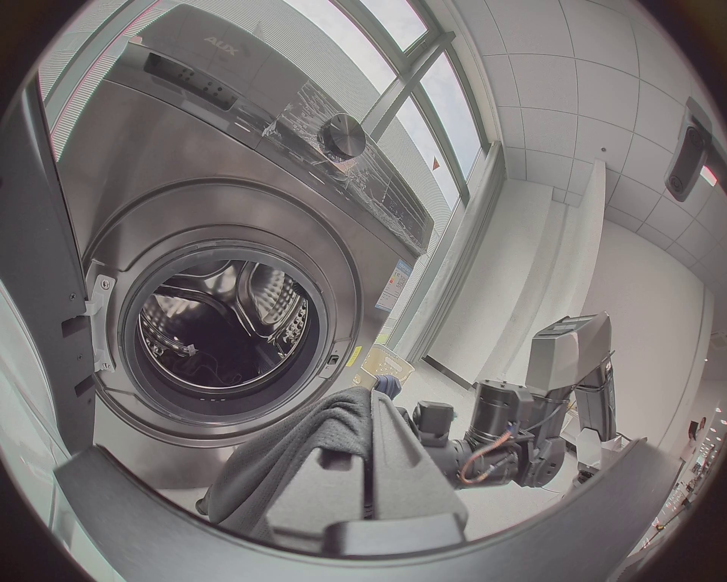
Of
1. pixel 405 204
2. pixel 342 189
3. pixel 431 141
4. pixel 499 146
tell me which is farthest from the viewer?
pixel 499 146

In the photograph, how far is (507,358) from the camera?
1992 millimetres

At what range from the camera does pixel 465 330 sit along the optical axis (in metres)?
2.229

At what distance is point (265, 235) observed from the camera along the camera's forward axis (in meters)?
0.221

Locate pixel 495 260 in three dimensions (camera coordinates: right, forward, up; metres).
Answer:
(1.641, 2.173, 0.367)

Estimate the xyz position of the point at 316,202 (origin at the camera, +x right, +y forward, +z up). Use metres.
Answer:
(-0.061, 0.236, 0.112)

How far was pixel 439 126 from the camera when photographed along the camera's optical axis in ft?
4.159

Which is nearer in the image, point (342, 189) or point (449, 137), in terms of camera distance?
point (342, 189)

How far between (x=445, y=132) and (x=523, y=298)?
2.020 m

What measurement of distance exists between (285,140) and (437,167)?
5.938 feet

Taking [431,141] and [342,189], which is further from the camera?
[431,141]

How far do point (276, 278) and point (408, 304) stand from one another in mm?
1693

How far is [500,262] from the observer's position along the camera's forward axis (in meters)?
2.131

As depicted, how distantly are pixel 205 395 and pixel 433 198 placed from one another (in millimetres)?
1997

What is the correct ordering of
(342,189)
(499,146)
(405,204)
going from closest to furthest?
(342,189), (405,204), (499,146)

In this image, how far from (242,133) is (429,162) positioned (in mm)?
1725

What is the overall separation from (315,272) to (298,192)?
0.117 meters

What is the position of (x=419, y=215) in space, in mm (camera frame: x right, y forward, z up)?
(113, 376, 152)

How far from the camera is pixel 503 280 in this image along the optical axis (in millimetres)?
2085

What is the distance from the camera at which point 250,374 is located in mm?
381

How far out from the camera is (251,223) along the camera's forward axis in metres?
0.204

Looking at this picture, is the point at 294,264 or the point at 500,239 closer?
the point at 294,264

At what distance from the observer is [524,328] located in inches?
76.45
